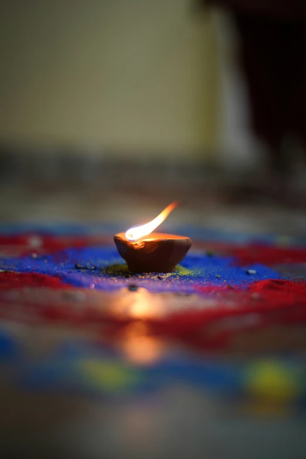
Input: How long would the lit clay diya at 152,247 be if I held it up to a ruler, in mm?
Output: approximately 60 millimetres
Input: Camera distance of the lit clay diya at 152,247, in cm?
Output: approximately 49.4 centimetres
